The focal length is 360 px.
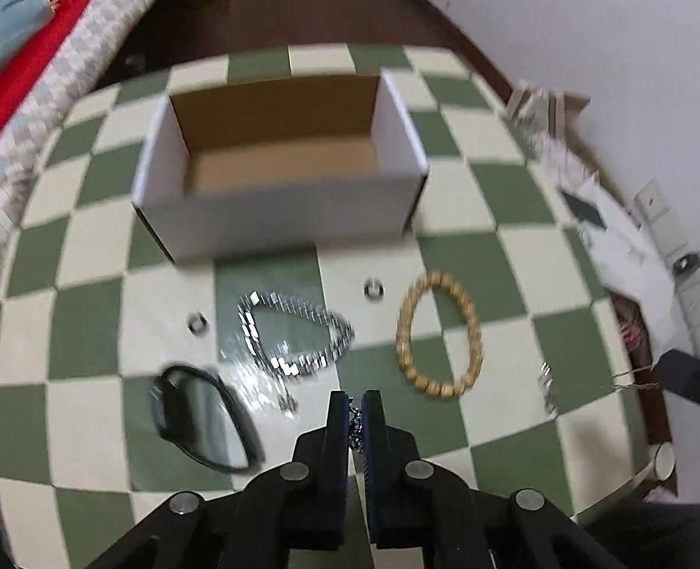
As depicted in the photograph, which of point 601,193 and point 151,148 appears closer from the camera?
point 151,148

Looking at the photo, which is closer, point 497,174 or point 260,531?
point 260,531

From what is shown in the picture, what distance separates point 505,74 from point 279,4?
1.156 m

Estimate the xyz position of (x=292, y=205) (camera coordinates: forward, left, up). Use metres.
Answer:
(0.210, 0.035, 0.048)

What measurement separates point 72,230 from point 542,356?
40.4cm

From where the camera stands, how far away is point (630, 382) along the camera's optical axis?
0.753ft

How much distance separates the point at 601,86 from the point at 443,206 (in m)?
0.825

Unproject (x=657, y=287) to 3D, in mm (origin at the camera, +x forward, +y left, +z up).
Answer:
(501, -600, 6)

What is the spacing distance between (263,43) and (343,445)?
1493mm

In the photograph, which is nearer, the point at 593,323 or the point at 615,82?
the point at 593,323

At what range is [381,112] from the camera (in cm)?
26.5

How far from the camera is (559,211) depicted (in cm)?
29.8

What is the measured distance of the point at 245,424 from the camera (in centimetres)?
19.7

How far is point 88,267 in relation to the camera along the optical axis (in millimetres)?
231

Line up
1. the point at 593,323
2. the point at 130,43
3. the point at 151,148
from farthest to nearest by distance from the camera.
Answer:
the point at 130,43
the point at 593,323
the point at 151,148

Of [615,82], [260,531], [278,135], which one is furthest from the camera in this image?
[615,82]

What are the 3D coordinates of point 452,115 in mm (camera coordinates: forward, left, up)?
(340, -108, 182)

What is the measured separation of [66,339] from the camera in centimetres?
20.4

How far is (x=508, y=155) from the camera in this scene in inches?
12.70

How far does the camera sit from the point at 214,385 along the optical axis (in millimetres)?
196

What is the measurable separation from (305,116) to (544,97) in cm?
64.5

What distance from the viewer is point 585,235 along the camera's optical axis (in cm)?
59.4

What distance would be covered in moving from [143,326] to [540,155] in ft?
2.652
